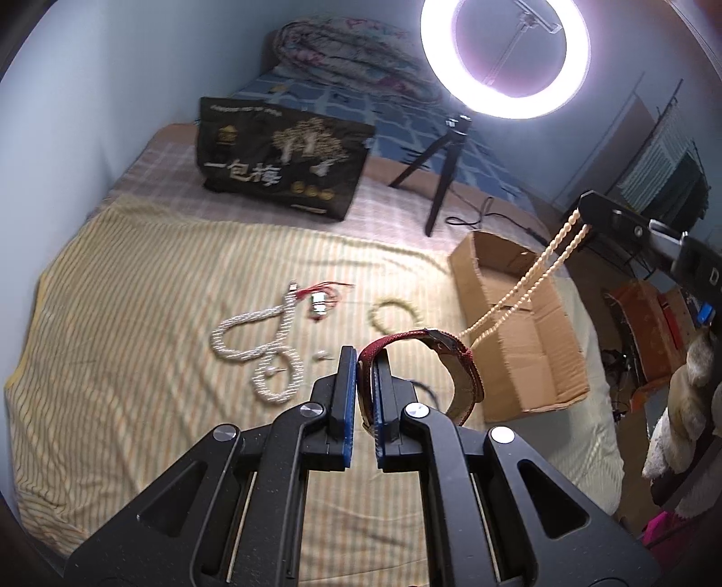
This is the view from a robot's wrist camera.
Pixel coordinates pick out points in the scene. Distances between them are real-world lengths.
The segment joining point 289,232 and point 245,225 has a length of 0.06 meters.
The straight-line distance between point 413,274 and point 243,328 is 0.23 meters.
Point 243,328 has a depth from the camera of 0.26 meters.
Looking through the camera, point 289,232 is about 0.35 meters away.
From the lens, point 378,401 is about 0.08 meters away.
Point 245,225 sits 0.33 meters from the camera.
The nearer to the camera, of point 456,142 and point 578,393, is point 578,393.
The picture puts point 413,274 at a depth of 0.38 meters.
